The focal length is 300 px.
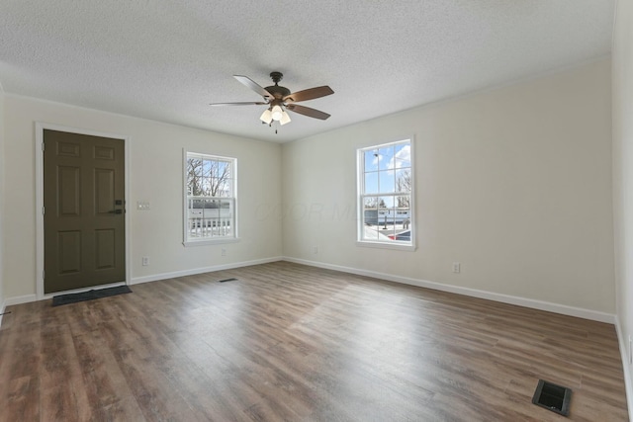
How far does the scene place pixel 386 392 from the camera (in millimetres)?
1821

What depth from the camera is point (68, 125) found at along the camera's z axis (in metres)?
4.00

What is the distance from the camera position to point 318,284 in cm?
444

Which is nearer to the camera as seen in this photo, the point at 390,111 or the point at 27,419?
the point at 27,419

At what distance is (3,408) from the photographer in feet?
5.60

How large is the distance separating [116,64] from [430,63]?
3117 millimetres

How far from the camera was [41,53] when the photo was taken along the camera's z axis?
8.86 ft

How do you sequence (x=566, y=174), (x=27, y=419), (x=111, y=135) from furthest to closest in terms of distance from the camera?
1. (x=111, y=135)
2. (x=566, y=174)
3. (x=27, y=419)

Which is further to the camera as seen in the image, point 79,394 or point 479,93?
point 479,93

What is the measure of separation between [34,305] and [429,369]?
14.6 feet

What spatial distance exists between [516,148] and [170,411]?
13.1 ft

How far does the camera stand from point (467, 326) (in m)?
2.79

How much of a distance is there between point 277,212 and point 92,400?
4.90 m

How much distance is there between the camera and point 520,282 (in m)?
3.37

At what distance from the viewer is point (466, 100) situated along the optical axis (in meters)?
3.79

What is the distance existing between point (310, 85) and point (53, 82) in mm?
2859

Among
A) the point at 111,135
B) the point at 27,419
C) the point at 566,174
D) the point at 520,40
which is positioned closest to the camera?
the point at 27,419

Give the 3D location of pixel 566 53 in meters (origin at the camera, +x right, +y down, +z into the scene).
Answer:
(2.37, -1.49, 2.81)

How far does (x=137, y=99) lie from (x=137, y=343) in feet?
9.78

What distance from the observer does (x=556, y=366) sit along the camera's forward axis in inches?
82.7

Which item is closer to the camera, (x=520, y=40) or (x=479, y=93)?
(x=520, y=40)

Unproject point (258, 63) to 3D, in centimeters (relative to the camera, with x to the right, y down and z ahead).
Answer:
(-57, -145, 290)

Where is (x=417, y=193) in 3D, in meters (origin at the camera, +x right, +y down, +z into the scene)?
(1.47, -0.26, 4.28)
